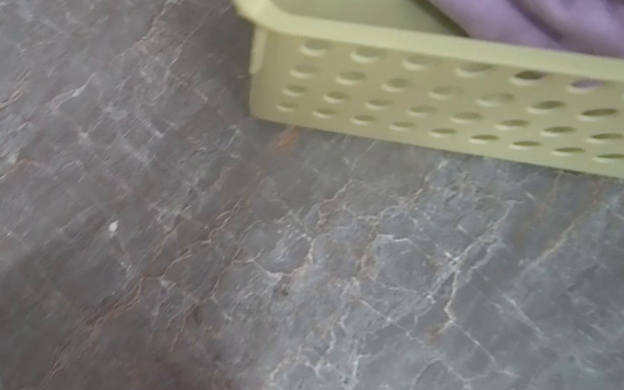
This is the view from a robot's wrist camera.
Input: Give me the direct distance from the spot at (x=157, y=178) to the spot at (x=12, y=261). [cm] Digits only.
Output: 7.5
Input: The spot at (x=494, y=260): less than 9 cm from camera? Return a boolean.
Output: False
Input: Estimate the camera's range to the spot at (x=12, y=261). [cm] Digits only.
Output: 16.5
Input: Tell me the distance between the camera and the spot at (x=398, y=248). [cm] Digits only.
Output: 20.6
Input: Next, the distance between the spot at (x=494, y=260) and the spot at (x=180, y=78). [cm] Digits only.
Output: 15.4
